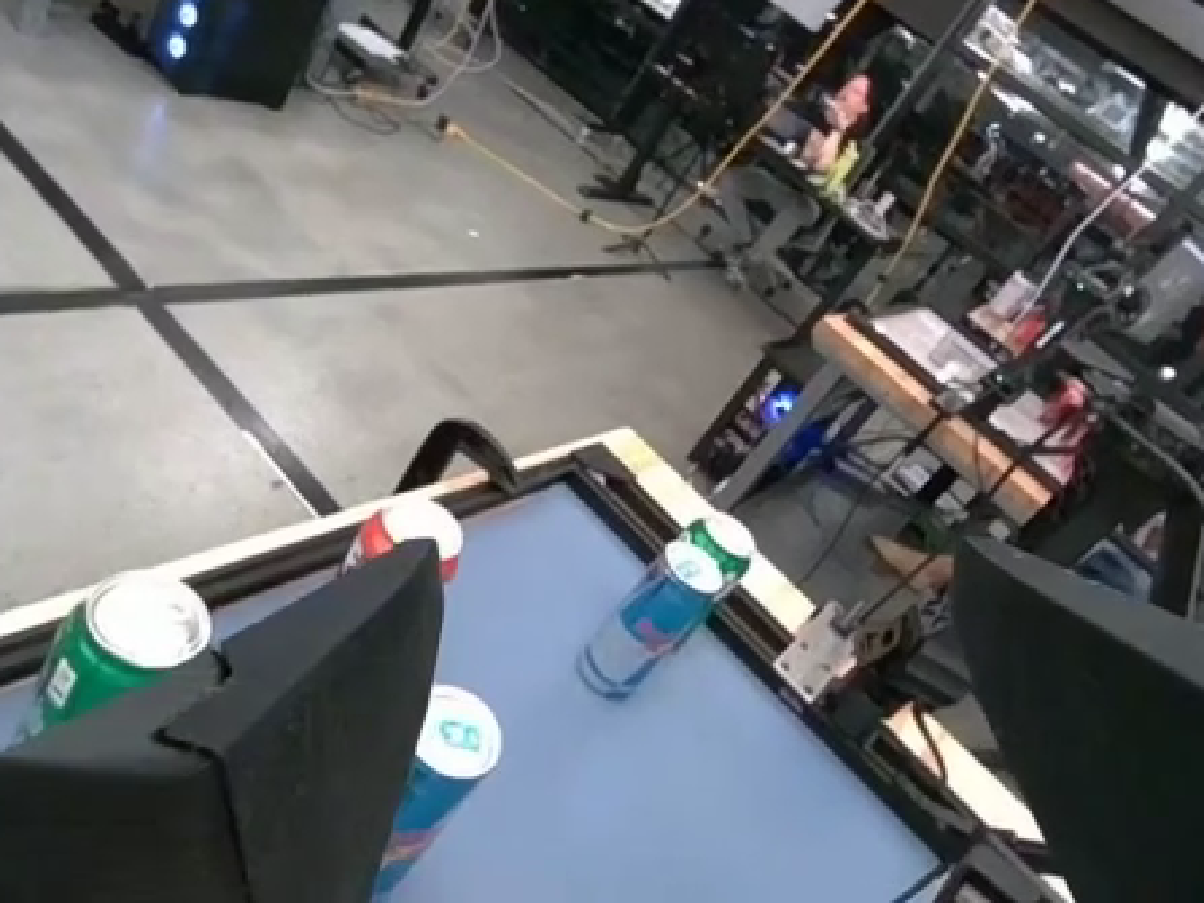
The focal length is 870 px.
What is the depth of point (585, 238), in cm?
386.0
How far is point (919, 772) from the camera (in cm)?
80.3
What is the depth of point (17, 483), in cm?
146.1
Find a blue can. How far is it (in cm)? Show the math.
Position in the image: (677, 591)
Opposite edges: (624, 601), (677, 644)
Size in pixels = sqrt((677 - 624)**2 + (644 - 601)**2) = 68 px
Actual size ~ 5.2 cm
Distance = focal length * actual size / size in pixels = 870 * 5.2 / 68 = 66.5 cm
